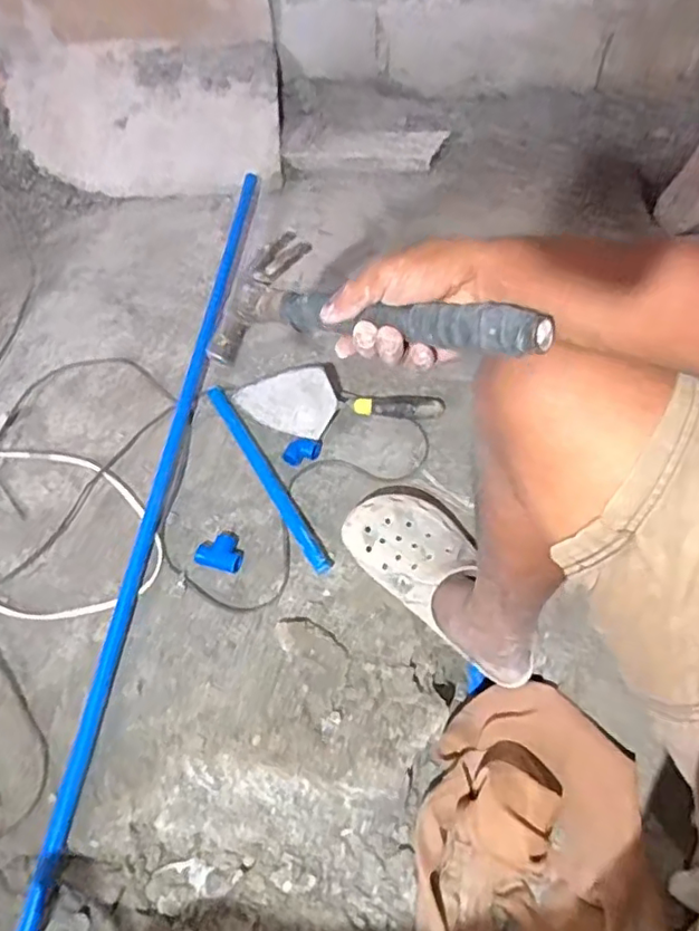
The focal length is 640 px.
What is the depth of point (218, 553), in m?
0.822
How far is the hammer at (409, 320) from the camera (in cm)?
48.2
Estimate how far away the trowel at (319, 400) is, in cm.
91.6
